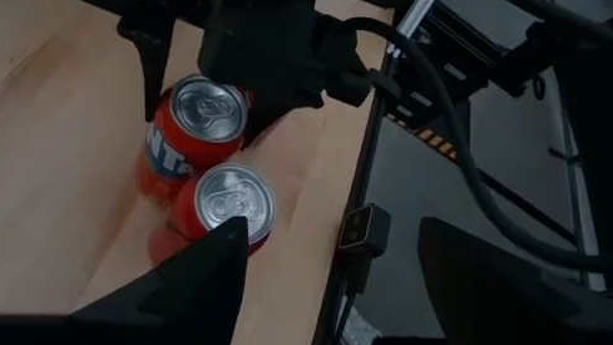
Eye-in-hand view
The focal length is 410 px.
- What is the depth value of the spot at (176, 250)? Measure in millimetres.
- I'd estimate 276mm.
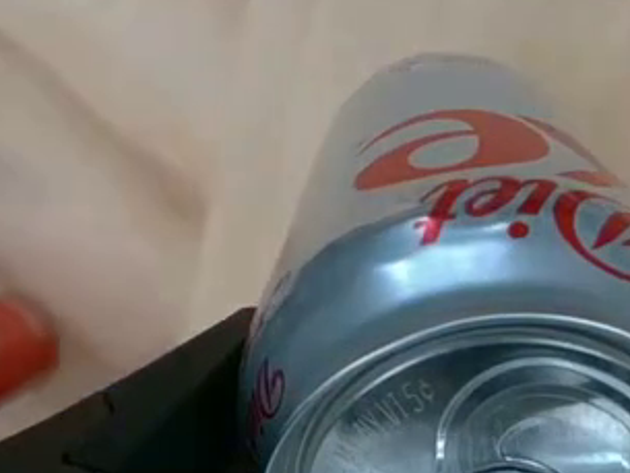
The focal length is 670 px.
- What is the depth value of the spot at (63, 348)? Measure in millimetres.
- I'd estimate 464mm.
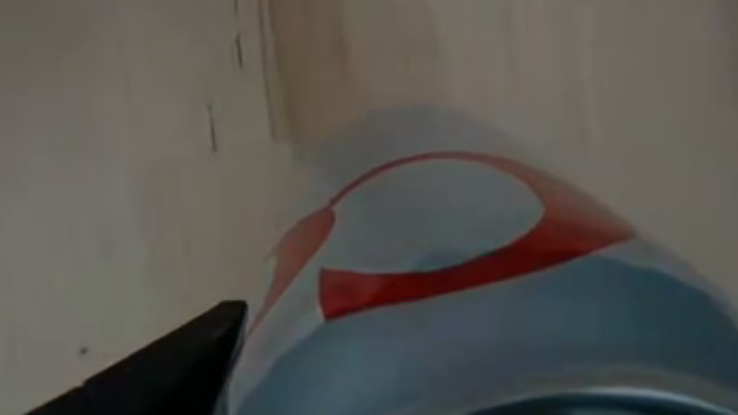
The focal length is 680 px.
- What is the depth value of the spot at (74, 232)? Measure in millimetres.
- I'd estimate 191mm.
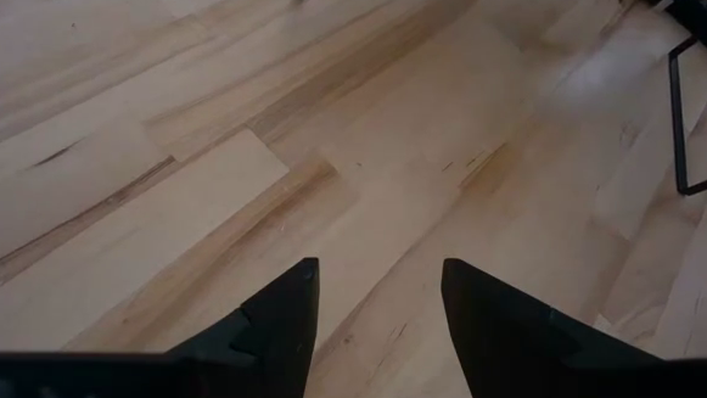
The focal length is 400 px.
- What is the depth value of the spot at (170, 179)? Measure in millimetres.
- I'd estimate 236mm.
